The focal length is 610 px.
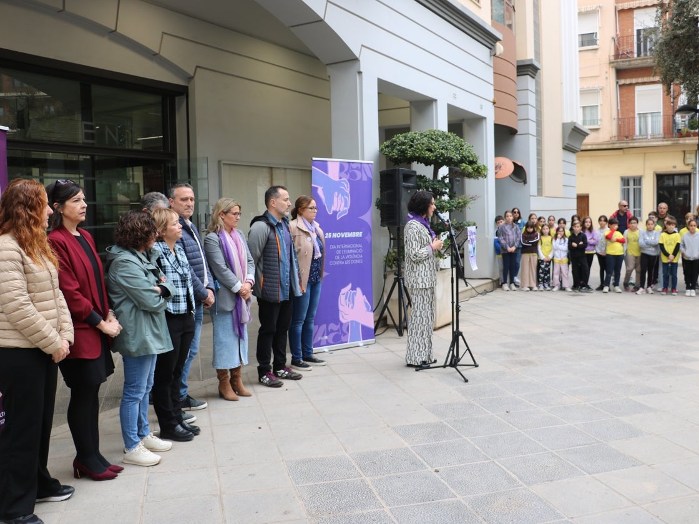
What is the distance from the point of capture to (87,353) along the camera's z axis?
11.9 ft

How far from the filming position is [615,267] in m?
12.9

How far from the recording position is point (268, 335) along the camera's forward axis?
19.7ft

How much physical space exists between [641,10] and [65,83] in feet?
89.1

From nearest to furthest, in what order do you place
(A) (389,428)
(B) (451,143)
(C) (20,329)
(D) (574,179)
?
(C) (20,329), (A) (389,428), (B) (451,143), (D) (574,179)

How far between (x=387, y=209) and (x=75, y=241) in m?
4.91

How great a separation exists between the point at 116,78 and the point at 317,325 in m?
5.21

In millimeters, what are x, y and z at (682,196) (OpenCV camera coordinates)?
(14805, -2928, 27481)

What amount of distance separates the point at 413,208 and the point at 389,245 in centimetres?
241

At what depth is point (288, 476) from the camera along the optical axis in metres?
3.95

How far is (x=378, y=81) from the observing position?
904 centimetres

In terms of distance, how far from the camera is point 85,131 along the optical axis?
9252 mm

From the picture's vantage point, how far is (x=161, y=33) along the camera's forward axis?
967 centimetres

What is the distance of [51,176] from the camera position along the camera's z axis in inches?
346

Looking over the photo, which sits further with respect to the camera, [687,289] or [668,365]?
[687,289]

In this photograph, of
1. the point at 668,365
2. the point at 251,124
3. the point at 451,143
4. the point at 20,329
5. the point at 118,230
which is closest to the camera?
the point at 20,329

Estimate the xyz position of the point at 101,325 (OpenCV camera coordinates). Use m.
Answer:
(-1.51, 0.38, 3.70)

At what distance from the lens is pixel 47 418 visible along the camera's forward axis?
11.7 ft

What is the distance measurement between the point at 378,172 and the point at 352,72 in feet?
4.66

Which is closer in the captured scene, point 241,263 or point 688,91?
point 241,263

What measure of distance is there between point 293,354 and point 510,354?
2.60 m

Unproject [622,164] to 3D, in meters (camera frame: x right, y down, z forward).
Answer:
(12.56, -4.47, 28.40)

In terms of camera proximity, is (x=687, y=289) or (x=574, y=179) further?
(x=574, y=179)
